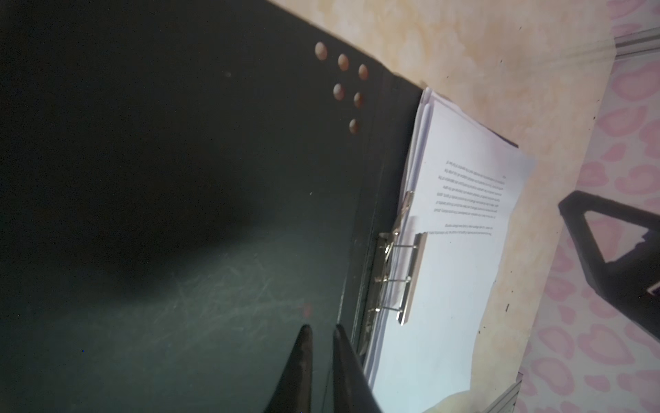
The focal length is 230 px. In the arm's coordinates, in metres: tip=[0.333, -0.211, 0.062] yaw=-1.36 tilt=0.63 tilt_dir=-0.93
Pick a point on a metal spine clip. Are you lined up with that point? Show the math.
Metal spine clip: at (411, 279)
Going straight down, the gripper lands at: (274, 285)
Error right in the picture ~ 0.126 m
Error up in the picture ~ -0.035 m, after correcting for the viewing angle (in raw pixels, the point is above the landing spot)
Picture right, in the arm's axes = (cos(yaw), sin(yaw)) = (cos(-1.36), sin(-1.36)) = (0.209, -0.978)
Picture up, in the arm's axes = (-sin(yaw), cos(yaw)) = (0.978, 0.209)
Move = error right * picture right + error up * picture up = 0.126 * (0.209, -0.978) + (-0.035) * (0.978, 0.209) = (-0.008, -0.131) m
Target = tip + move = (0.333, -0.211) + (-0.008, -0.131) = (0.325, -0.342) m
Length of the move = sqrt((-0.008)**2 + (-0.131)**2) = 0.131 m
Lined up (within 0.02 m)? 0.131 >= 0.02, so no
